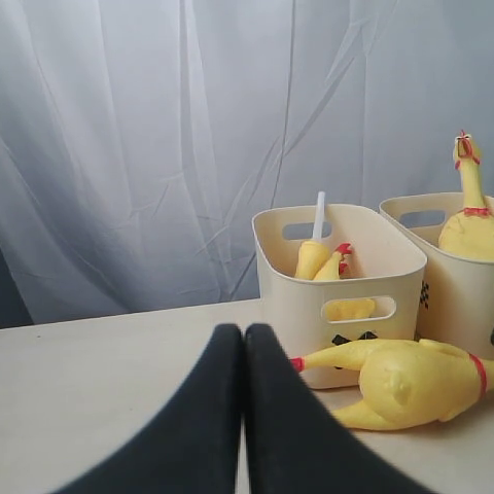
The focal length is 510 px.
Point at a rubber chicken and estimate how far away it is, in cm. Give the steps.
Pixel: (416, 383)
Edges: (430, 340), (430, 421)
Span in the image = 421 − 340 = 81 px
Actual span ≈ 7.8 cm
Depth = focal length × actual span ÷ span in the image = 510 × 7.8 ÷ 81 = 49.1 cm
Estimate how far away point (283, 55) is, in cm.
79.8
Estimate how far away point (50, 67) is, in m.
0.793
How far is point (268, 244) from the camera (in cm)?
73.6
